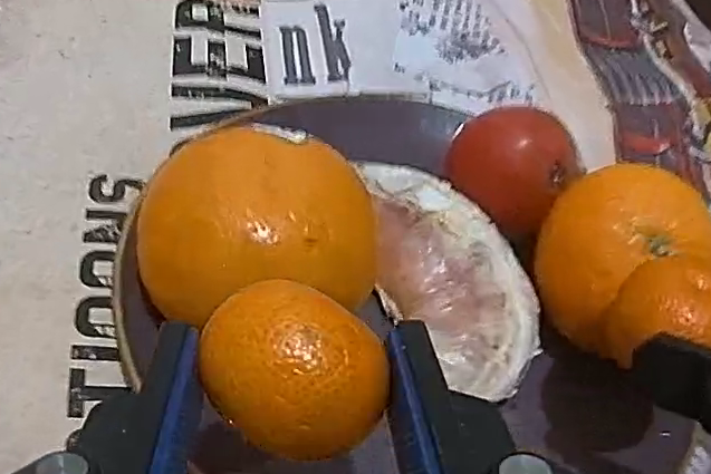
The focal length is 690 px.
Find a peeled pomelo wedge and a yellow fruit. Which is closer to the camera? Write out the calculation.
Peeled pomelo wedge: at (448, 271), depth ≈ 21.0 cm
Yellow fruit: at (249, 205), depth ≈ 16.9 cm
Compare the depths: 16.9 < 21.0
Closer to the camera: yellow fruit
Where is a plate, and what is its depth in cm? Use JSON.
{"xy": [577, 406], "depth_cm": 19.6}
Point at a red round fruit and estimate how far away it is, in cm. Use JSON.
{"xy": [509, 160], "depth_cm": 22.3}
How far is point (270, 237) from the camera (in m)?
0.167
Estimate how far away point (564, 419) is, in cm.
19.2
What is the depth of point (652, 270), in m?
0.157
